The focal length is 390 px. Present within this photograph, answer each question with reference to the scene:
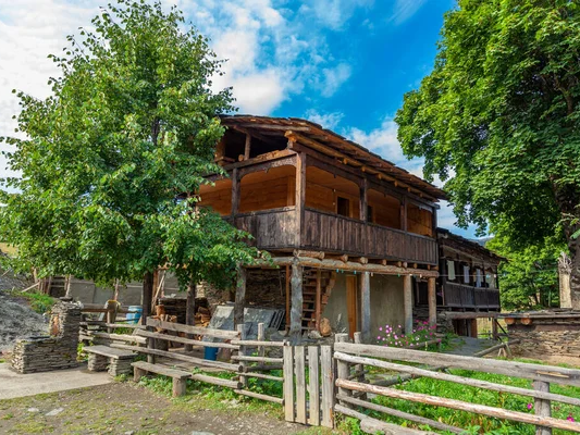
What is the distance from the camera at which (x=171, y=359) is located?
10298mm

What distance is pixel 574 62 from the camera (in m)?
12.7

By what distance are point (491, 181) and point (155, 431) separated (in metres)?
13.7

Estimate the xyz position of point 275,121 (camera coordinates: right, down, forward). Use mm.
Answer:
(-398, -2738, 11165)

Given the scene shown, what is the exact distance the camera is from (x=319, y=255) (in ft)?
36.3

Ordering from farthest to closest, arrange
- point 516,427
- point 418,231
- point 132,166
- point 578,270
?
1. point 418,231
2. point 578,270
3. point 132,166
4. point 516,427

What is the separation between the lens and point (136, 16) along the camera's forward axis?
1173cm

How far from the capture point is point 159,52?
10.8m

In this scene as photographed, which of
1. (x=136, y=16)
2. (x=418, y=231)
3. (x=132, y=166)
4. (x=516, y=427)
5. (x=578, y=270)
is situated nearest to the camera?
(x=516, y=427)

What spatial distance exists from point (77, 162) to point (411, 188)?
11809 mm

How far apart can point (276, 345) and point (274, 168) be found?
6804mm

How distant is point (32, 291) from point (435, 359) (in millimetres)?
22675

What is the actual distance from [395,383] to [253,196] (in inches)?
392

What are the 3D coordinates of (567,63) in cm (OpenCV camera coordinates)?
(906, -503, 1254)

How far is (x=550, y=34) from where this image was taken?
11962 mm

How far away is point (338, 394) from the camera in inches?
226

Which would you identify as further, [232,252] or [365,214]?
[365,214]

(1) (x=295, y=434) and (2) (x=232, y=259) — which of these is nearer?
(1) (x=295, y=434)

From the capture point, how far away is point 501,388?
425 centimetres

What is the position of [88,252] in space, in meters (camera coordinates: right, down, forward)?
(-4.22, 0.74, 8.35)

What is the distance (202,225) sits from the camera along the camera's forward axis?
33.1 feet

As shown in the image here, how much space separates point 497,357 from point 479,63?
11.0 m

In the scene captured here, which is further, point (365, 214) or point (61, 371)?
point (365, 214)
